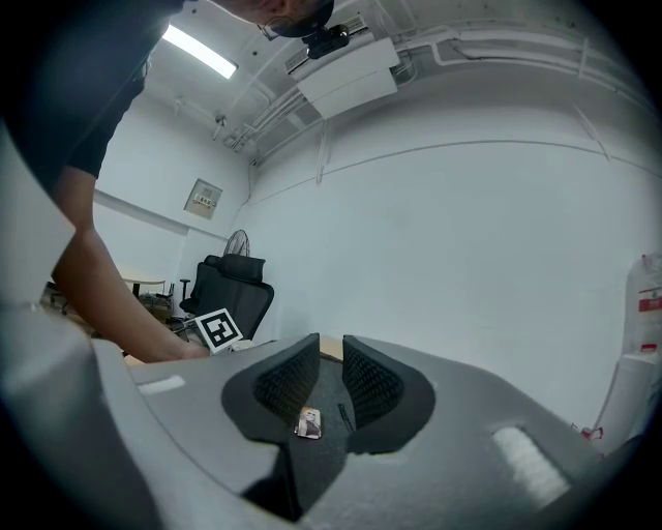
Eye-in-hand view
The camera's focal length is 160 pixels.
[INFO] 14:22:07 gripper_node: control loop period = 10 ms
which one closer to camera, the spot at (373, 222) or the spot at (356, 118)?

spot at (373, 222)

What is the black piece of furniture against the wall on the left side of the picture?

It is a black office chair with a headrest.

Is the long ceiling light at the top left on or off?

On.

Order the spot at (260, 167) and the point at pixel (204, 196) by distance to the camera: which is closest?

point at pixel (204, 196)

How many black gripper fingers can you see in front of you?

There are two black gripper fingers.

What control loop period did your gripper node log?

10 ms

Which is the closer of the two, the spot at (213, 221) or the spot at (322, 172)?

spot at (322, 172)

